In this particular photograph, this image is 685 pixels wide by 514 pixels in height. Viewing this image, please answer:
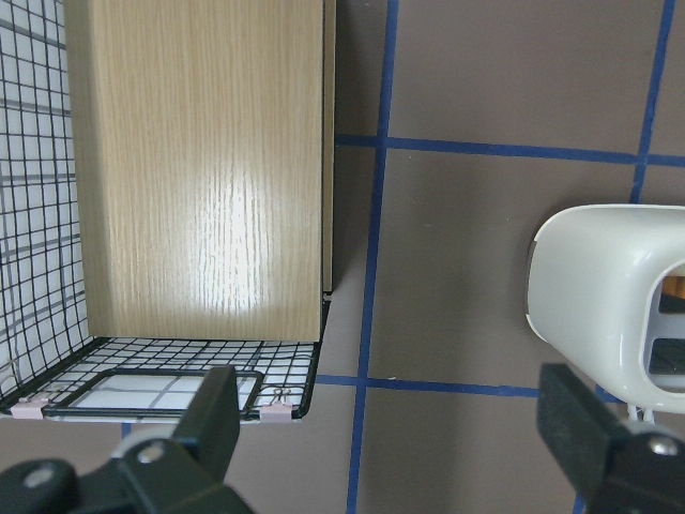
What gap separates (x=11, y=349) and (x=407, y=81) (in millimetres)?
397

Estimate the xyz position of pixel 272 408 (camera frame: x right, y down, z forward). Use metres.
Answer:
(-0.049, 0.099, 0.322)

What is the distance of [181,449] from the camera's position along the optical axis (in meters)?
0.100

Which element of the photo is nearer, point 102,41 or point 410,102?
point 102,41

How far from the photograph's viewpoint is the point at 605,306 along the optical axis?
340 mm

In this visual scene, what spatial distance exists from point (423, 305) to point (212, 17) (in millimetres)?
315

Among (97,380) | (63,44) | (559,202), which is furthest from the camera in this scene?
(559,202)

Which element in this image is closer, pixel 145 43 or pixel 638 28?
pixel 145 43

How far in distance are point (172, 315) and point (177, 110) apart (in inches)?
6.89

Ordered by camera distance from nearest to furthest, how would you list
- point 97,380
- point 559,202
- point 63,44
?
point 97,380
point 63,44
point 559,202

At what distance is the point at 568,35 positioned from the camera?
452 mm

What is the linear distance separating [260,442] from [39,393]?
0.216 meters

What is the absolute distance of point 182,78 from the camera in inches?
16.05

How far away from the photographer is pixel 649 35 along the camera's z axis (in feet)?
1.479

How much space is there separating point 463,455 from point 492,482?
0.041m

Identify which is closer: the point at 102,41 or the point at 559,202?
the point at 102,41

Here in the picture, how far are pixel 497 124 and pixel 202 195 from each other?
0.902 ft

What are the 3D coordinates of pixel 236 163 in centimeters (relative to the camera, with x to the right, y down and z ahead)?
(-9.6, -8.0, 42.6)

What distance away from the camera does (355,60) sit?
454mm

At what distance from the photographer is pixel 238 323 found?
44.9 cm

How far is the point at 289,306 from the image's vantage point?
1.492ft

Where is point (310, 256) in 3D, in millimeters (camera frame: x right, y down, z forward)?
(-33, 0, 452)

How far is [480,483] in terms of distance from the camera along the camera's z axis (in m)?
0.502
